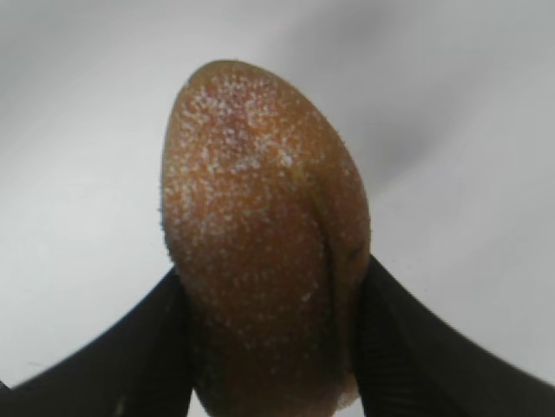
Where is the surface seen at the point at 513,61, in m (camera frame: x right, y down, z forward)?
(0.150, -0.084, 0.275)

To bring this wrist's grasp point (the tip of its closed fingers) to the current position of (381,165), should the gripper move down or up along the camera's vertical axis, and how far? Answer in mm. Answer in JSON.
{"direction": "up", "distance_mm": 43}

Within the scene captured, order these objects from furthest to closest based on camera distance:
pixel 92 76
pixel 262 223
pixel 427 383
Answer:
pixel 92 76 > pixel 262 223 > pixel 427 383

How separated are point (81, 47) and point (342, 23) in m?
0.150

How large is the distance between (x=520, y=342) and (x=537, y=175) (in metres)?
0.123

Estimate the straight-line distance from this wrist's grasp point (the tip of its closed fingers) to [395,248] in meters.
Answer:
0.185

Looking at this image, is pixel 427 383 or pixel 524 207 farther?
pixel 524 207

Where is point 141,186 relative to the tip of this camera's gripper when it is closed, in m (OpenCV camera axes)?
(-0.082, -0.029, 0.136)

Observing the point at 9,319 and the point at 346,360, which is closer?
the point at 346,360

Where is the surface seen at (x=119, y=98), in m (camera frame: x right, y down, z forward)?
(-0.092, -0.054, 0.246)

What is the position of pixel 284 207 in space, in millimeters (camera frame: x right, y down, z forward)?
(1, 3, 92)

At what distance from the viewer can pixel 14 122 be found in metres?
0.240

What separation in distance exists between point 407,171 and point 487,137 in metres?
0.058

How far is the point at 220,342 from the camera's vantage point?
9.6 cm

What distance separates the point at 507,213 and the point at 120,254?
0.844ft

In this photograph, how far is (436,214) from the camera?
0.288 meters

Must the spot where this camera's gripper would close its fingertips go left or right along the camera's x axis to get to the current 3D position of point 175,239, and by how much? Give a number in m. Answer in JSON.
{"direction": "left", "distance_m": 0.022}

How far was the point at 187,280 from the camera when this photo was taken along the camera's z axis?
0.312 ft

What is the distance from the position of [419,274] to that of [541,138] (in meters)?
0.122

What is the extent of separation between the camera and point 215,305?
0.094m

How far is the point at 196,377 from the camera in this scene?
0.334ft

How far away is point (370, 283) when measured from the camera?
98 mm

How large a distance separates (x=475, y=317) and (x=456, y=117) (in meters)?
0.143

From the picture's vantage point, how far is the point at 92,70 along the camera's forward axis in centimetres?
24.1

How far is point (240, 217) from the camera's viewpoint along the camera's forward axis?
0.297ft

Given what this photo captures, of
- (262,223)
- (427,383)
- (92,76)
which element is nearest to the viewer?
(427,383)

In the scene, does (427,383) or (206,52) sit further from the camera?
(206,52)
